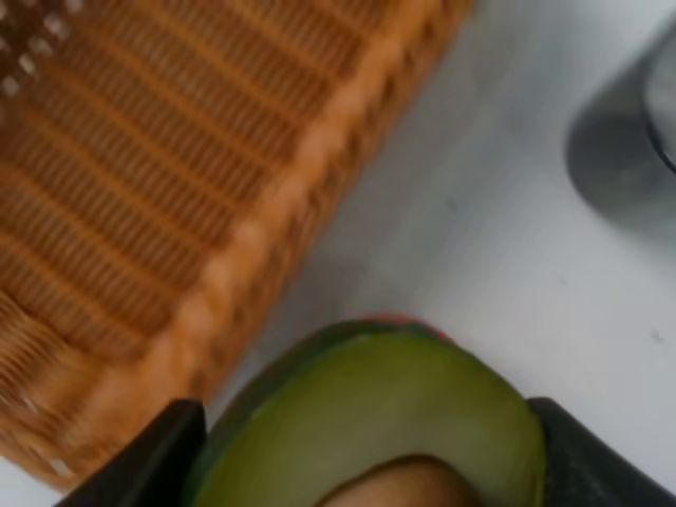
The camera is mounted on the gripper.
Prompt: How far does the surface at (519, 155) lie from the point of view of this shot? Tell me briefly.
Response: Somewhere near 322 mm.

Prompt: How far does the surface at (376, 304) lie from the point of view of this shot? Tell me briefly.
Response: Somewhere near 315 mm.

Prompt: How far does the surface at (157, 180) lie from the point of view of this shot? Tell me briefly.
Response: Somewhere near 296 mm.

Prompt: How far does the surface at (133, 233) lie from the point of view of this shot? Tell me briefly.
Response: Somewhere near 296 mm.

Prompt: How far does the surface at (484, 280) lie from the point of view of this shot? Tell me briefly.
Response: Somewhere near 320 mm.

